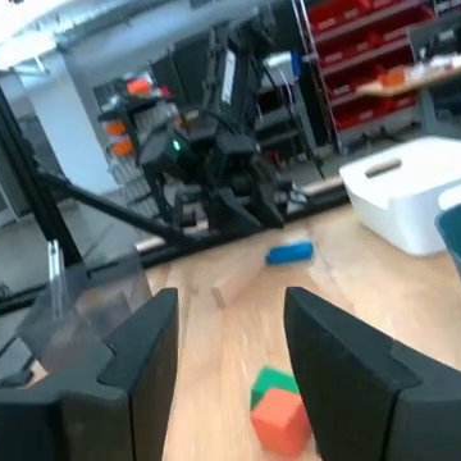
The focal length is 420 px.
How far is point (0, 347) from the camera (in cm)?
68.7
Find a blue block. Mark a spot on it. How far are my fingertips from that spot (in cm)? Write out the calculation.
Where the fingertips would meet: pixel (230, 302), depth ≈ 10.9 cm
Blue block: pixel (292, 254), depth ≈ 56.3 cm
Forward = object depth − fingertip depth = 56.3 − 10.9 = 45.4 cm
Right of the fingertips ≈ 12.8 cm
Down from the fingertips ≈ 1.1 cm
Straight-line distance = √(forward² + right² + down²) = √(45.4² + 12.8² + 1.1²) = 47.2 cm
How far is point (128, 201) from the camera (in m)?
2.950
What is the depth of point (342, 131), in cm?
376.8
